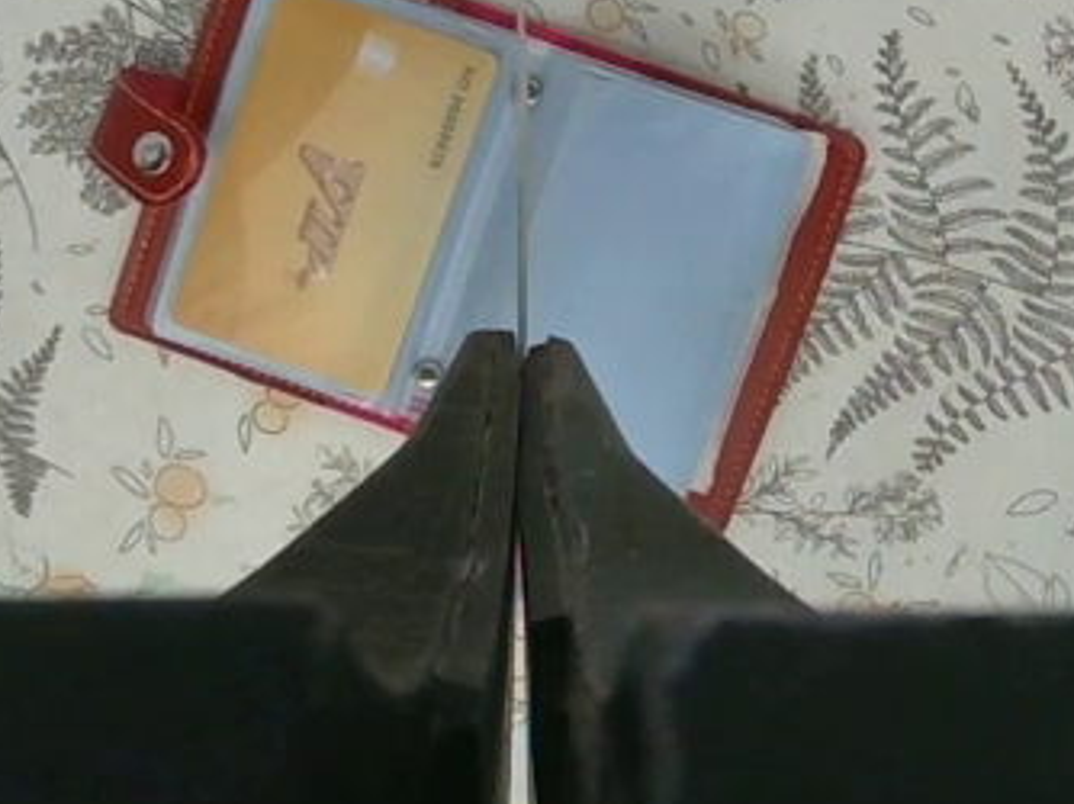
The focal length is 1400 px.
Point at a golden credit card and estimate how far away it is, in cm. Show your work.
Position in the image: (361, 101)
Edge pixels: (268, 357), (391, 19)
Apparent size = √((391 − 268)² + (357 − 19)²) = 360 px
True size ≈ 8.5 cm
Distance = focal length × true size / apparent size = 1400 × 8.5 / 360 = 33.1 cm
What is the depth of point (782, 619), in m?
0.03
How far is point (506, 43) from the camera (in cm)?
32.3
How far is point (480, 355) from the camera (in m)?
0.14
